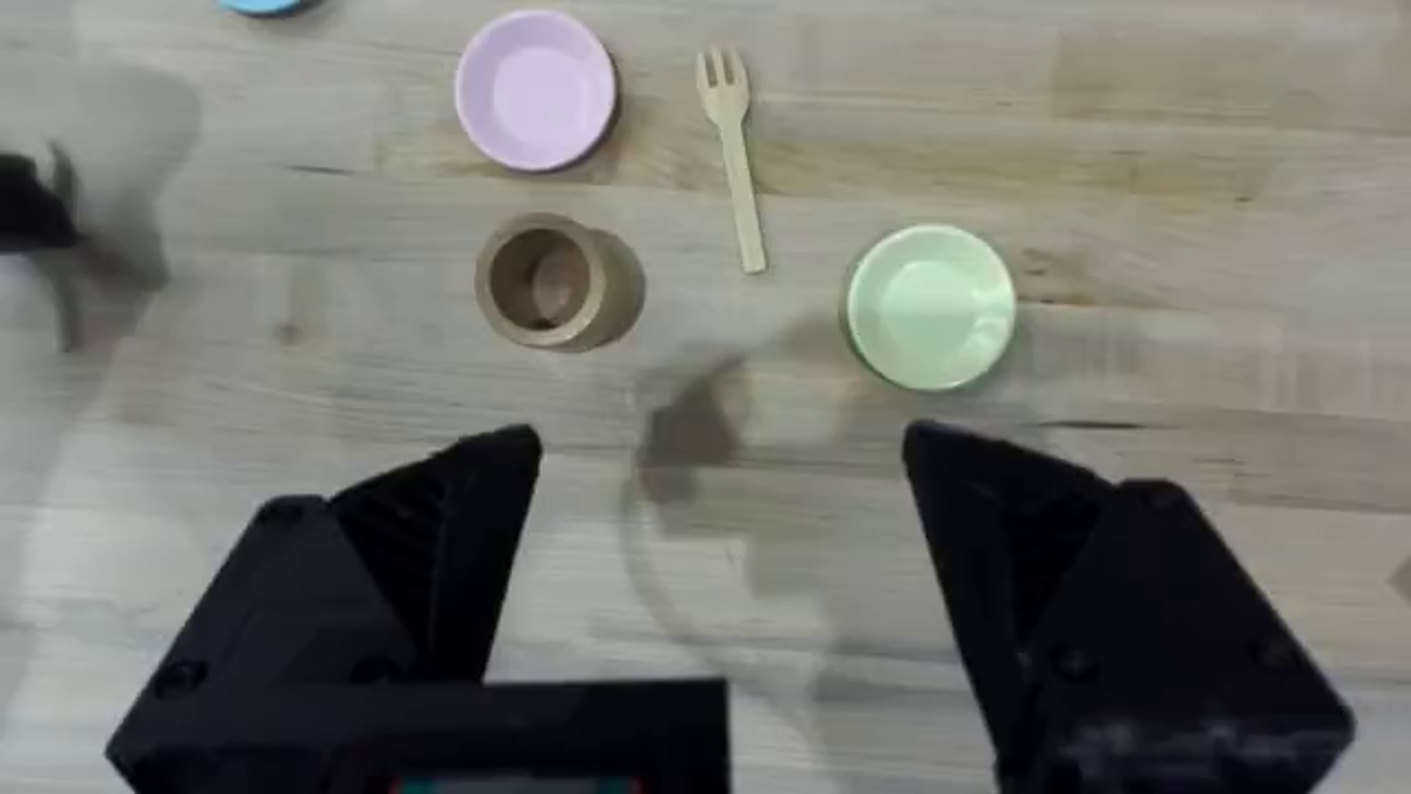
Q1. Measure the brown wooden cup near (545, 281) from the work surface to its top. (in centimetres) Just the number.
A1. 5.9

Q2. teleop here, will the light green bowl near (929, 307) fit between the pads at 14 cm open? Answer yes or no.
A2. Yes

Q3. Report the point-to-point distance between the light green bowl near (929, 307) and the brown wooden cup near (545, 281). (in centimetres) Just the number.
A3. 18.7

